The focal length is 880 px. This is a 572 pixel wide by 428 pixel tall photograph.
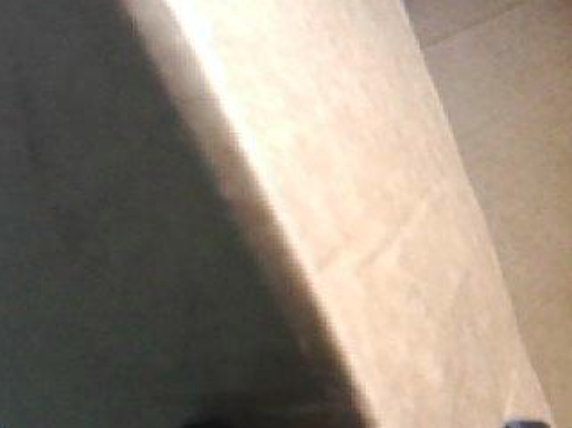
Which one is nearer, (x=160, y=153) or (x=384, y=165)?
(x=160, y=153)

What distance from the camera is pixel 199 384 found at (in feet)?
0.37

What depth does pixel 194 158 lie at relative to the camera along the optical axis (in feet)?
0.32

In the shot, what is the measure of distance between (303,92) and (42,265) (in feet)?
0.14

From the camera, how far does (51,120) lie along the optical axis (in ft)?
0.37

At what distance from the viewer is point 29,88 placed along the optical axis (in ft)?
0.37

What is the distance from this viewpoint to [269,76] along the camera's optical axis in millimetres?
112

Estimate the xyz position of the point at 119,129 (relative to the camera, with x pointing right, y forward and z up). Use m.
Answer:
(-0.019, 0.104, 0.010)

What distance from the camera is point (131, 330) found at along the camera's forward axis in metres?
0.12

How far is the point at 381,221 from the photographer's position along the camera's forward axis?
5.09 inches

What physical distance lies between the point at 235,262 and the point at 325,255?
0.46 inches

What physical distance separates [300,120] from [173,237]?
0.02 metres

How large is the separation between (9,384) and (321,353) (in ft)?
0.23

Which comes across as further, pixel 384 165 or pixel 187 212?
pixel 384 165

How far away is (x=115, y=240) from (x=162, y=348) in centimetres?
1.5

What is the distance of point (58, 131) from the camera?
0.11 meters

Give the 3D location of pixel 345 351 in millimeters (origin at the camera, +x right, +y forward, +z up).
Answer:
(7, 101, -16)

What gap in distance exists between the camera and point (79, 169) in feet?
0.37

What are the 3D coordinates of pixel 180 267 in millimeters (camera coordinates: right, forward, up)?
(-13, 107, -6)
